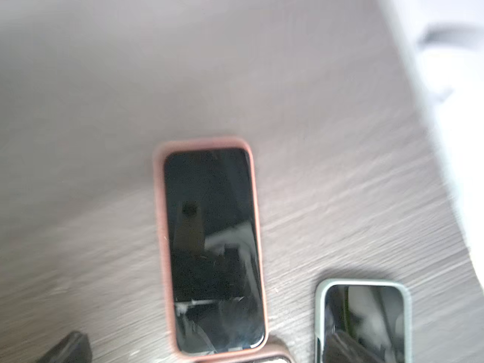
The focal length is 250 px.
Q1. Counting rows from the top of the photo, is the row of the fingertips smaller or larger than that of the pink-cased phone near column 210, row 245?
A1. larger

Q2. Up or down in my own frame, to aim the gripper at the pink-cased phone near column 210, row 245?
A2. down

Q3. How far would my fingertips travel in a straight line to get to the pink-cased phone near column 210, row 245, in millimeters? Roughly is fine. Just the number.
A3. 97

